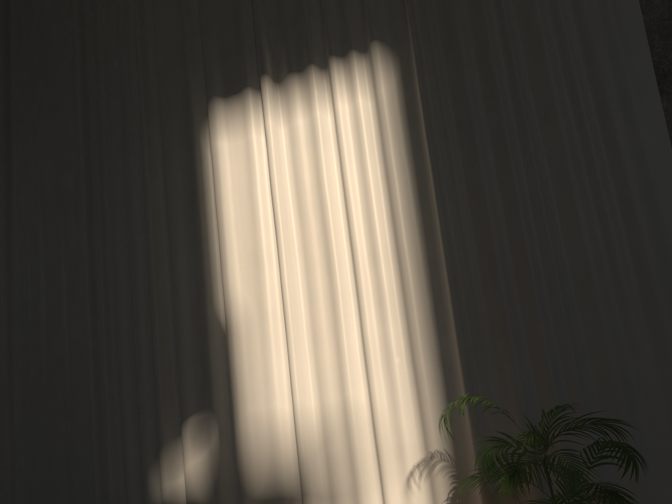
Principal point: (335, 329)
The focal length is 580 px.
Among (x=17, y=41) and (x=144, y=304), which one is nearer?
(x=144, y=304)

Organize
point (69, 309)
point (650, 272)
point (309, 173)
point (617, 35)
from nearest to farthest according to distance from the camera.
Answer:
point (650, 272), point (617, 35), point (309, 173), point (69, 309)

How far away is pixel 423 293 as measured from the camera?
175 inches

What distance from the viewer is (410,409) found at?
440 cm

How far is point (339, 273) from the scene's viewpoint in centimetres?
471

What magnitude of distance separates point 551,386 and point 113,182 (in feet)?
14.7

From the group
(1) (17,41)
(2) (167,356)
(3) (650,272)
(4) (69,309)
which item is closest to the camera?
(3) (650,272)

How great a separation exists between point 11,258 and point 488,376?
5.13 metres

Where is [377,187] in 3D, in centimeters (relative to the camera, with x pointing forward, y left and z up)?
(469, -34, 116)

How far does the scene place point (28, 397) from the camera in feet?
19.4

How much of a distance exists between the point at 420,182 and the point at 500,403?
71.5 inches

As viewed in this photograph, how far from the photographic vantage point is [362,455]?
447 cm

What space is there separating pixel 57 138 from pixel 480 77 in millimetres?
4392

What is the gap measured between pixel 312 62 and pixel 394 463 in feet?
11.4

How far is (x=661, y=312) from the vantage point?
3.81 metres

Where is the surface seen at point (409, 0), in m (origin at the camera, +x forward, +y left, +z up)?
(4.67, -0.60, 2.66)

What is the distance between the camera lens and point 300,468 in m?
4.58

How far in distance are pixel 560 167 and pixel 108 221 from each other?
4.21 m

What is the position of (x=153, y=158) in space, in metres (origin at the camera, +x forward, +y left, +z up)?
(5.62, 1.77, 1.67)

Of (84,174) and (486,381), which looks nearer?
(486,381)

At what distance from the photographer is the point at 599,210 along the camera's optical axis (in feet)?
13.2

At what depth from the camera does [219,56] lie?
5.41 meters
